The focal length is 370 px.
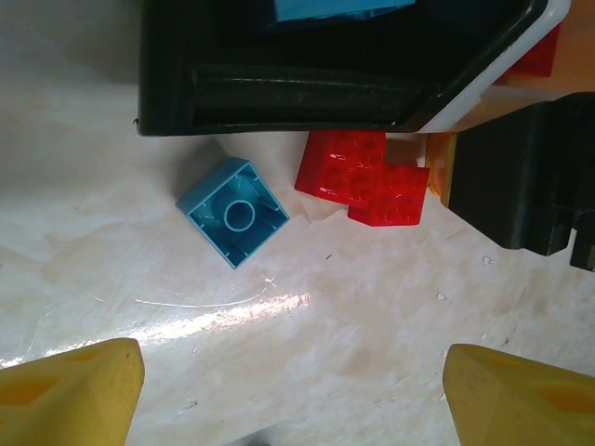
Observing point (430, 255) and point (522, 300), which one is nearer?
point (430, 255)

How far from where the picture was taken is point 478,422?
0.079 metres

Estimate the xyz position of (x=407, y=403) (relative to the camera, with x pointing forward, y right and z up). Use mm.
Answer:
(274, 88, -134)

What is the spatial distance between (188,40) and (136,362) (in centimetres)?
8.7

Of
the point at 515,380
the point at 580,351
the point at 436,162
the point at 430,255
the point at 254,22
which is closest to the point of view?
the point at 515,380

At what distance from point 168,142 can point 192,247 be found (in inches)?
1.81

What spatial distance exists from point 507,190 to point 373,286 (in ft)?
0.320

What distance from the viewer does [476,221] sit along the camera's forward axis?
16.6 centimetres

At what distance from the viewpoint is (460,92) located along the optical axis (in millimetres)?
148

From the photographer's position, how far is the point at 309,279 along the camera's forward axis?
0.649 ft

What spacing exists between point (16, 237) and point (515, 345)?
1.266 feet

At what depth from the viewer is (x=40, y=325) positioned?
0.139 m

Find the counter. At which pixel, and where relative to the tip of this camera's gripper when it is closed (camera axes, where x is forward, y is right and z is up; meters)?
(372, 307), offset (0.134, 0.050, -0.016)

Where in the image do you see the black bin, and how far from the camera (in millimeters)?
(279, 88), 121 millimeters

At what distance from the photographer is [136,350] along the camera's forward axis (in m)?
0.090

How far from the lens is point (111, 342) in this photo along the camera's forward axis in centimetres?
8.6

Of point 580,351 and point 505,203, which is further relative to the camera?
point 580,351

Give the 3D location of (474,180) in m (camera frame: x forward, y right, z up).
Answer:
(0.165, 0.083, 0.021)

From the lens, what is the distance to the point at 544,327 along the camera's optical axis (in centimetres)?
35.8
